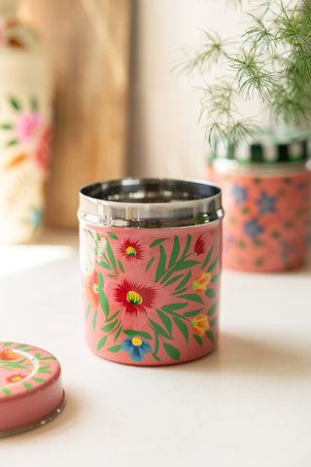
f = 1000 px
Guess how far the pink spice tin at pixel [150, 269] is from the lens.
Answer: The camera is separated from the pink spice tin at pixel [150, 269] by 65.3 cm.
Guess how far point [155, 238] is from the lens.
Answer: The camera is separated from point [155, 238] by 64.9 cm.
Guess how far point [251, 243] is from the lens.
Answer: The camera is separated from point [251, 243] by 89.1 cm.
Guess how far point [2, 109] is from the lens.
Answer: The camera is separated from point [2, 109] by 93.3 cm.
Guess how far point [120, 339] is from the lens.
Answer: The camera is separated from point [120, 339] by 67.3 cm.
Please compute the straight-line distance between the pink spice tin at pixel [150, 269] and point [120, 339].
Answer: In the real scene, the pink spice tin at pixel [150, 269] and point [120, 339] are separated by 5.5 cm, point to point.
